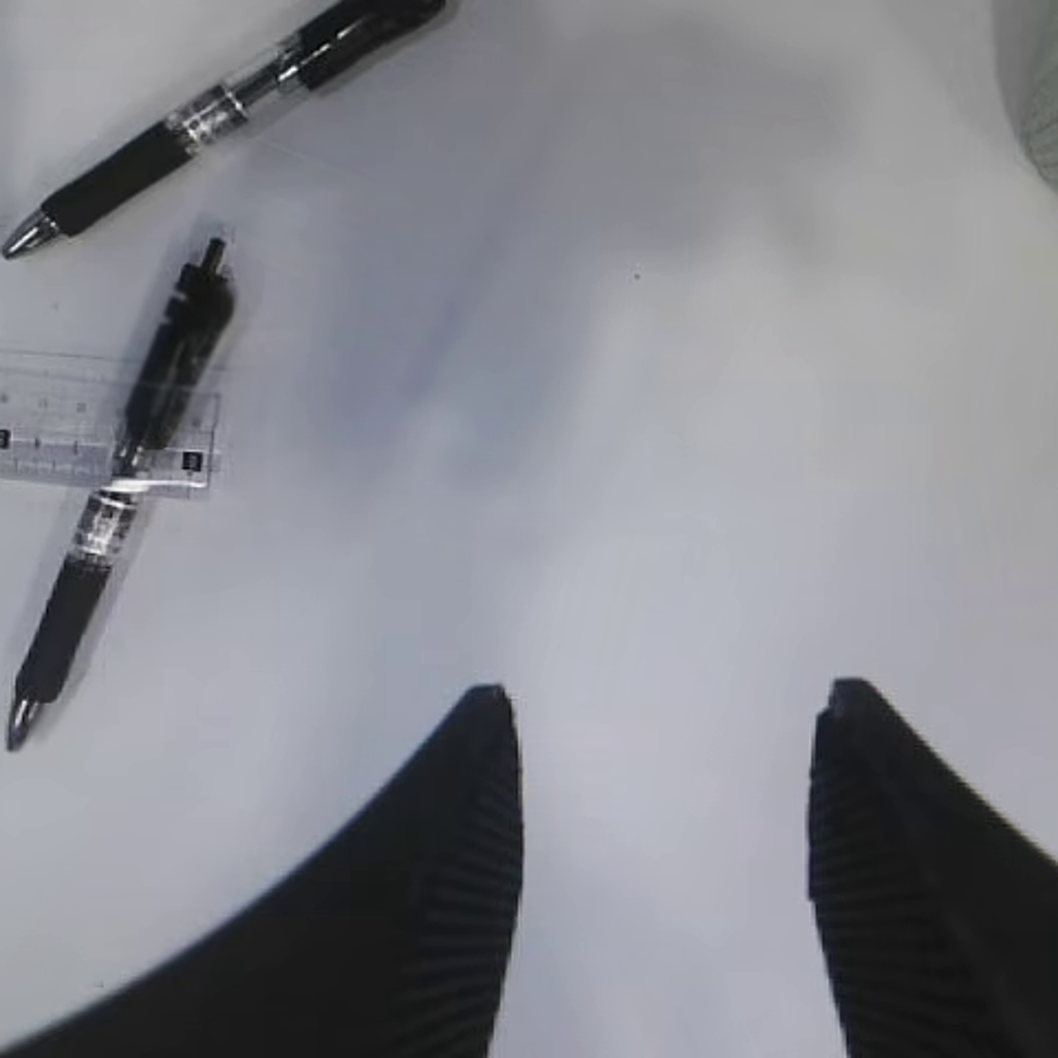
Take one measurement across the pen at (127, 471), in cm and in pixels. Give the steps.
Real size ≈ 14.1 cm
Edges: (7, 737), (222, 261)
Apparent size = √((222 - 7)² + (737 - 261)²) = 522 px
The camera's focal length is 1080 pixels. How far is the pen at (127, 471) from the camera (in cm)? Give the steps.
Depth = focal length × real size / apparent size = 1080 × 14.1 / 522 = 29.2 cm
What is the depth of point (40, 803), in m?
0.30
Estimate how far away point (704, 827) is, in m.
0.32
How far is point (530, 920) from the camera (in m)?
0.32
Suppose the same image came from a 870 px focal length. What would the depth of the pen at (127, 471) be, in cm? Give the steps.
Depth = focal length × real size / apparent size = 870 × 14.1 / 522 = 23.5 cm
